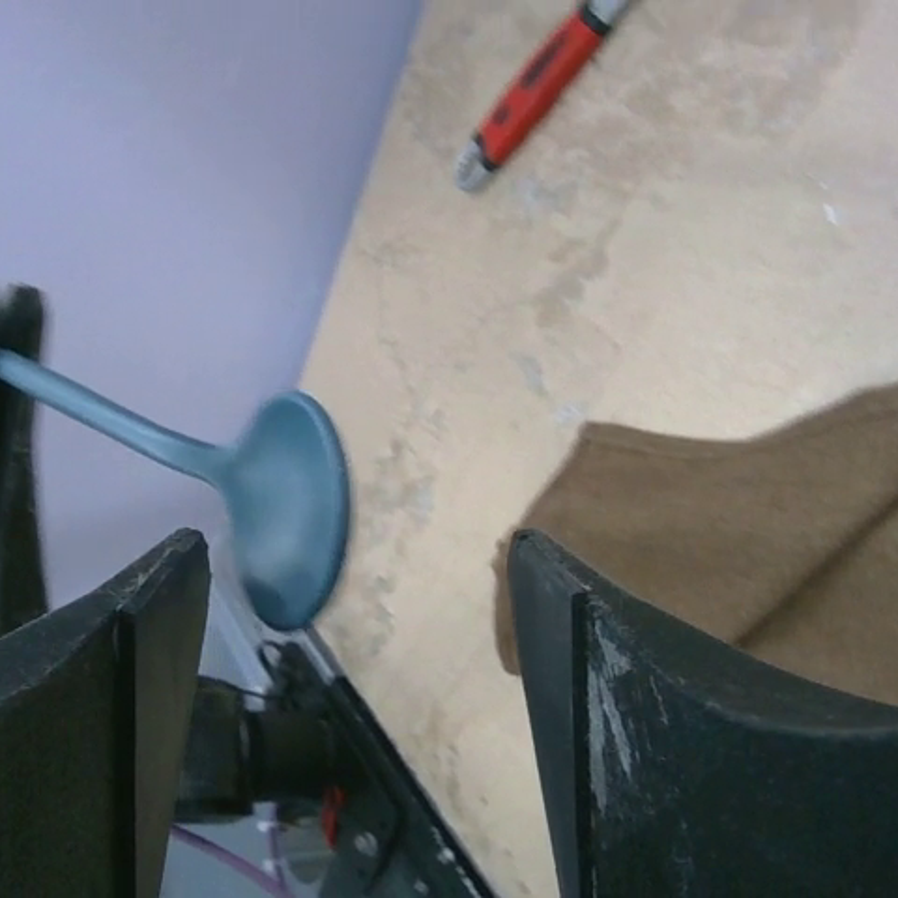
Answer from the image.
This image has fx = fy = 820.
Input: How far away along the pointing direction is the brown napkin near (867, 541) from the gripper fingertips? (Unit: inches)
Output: roughly 2.7 in
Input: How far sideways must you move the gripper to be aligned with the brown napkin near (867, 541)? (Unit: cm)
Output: 17.1 cm right
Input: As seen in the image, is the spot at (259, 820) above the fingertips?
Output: no
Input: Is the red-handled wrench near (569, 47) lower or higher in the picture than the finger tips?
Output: higher
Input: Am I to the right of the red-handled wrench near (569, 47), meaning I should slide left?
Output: no
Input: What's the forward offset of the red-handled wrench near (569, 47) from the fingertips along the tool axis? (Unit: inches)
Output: roughly 15.7 in
